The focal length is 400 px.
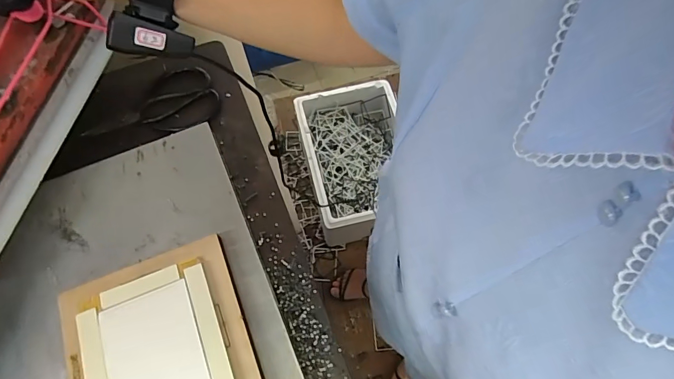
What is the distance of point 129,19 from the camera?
34.3cm

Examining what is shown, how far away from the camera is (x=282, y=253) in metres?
0.445

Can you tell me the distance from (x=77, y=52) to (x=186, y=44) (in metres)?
0.151

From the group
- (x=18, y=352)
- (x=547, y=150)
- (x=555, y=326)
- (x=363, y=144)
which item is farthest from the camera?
(x=363, y=144)

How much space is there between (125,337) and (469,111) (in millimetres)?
347

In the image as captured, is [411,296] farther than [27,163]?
No

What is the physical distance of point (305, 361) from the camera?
0.400 meters

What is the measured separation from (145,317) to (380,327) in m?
0.272

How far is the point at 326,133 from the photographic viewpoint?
1394 mm

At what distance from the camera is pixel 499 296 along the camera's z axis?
0.797 ft

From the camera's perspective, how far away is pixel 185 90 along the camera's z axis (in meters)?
0.527

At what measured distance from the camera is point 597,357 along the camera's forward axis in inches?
7.95

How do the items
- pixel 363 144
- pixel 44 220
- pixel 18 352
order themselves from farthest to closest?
pixel 363 144
pixel 44 220
pixel 18 352

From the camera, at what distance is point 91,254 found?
1.369 ft

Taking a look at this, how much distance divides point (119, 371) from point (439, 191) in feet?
1.035

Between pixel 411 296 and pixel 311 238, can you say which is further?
pixel 311 238

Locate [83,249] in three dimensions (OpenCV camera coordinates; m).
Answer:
(-0.267, 0.063, 0.419)

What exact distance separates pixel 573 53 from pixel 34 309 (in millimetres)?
495

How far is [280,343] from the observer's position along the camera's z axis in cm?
38.5

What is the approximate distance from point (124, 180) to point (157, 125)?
0.093 meters

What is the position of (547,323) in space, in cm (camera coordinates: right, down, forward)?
(11.7, 7.4, 22.1)

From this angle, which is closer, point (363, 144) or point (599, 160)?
point (599, 160)

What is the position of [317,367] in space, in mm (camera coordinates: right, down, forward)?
(-19, 178, 398)
